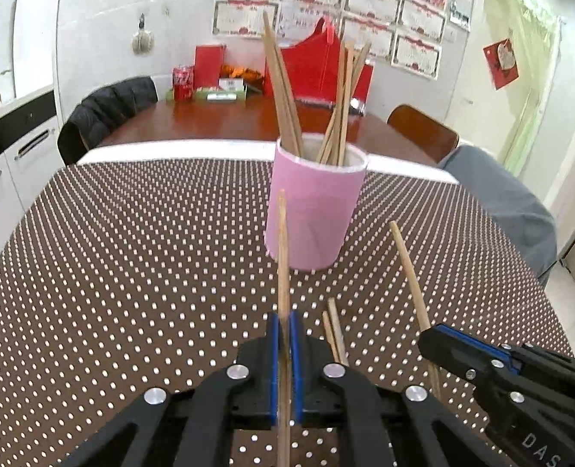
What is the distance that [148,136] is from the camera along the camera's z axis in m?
0.480

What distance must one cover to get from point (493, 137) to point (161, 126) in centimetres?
203.0

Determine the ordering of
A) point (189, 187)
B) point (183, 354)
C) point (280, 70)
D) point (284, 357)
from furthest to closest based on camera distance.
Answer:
point (189, 187), point (280, 70), point (183, 354), point (284, 357)

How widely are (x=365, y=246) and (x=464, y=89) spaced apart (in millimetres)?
1533

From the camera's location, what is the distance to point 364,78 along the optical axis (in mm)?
889

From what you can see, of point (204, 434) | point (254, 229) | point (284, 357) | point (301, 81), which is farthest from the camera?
point (301, 81)

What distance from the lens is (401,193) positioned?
41.4 centimetres

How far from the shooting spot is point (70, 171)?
329 millimetres

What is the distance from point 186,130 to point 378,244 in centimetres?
45.9

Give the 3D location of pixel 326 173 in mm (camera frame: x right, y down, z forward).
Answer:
(28, -44, 189)

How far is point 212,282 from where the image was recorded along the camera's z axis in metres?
0.224

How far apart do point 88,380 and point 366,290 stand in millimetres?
255

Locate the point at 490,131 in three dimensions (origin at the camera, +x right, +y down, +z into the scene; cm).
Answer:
(143.3, -74.9, 136.5)

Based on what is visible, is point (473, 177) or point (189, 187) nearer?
point (189, 187)

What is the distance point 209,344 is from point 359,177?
0.569 feet

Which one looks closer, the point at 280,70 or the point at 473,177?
the point at 280,70

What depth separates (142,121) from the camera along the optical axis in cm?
56.8

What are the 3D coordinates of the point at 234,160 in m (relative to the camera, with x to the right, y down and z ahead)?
(-0.086, -0.119, 0.413)

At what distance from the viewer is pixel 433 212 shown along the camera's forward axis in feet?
1.264

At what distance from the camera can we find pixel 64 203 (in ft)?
0.915

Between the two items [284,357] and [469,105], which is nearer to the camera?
[284,357]

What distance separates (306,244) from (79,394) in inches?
8.96

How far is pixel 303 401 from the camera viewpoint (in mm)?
65
